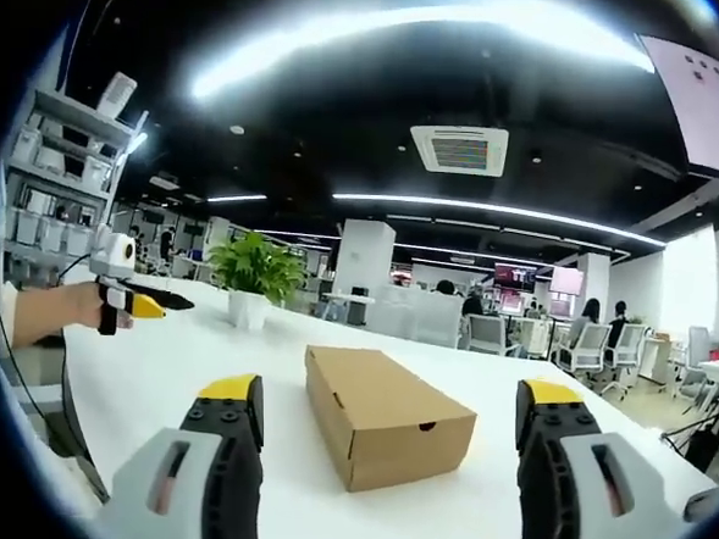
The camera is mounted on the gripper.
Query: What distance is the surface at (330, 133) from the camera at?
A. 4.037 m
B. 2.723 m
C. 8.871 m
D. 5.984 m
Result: B.
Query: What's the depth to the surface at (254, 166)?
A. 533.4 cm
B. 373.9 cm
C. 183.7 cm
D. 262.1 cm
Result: B.
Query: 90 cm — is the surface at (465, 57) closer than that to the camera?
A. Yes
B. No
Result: B.
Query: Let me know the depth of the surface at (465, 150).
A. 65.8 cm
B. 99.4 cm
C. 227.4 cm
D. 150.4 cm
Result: C.
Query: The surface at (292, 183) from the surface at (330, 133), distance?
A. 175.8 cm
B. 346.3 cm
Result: A.
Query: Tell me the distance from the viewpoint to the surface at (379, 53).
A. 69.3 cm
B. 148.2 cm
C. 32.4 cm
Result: B.
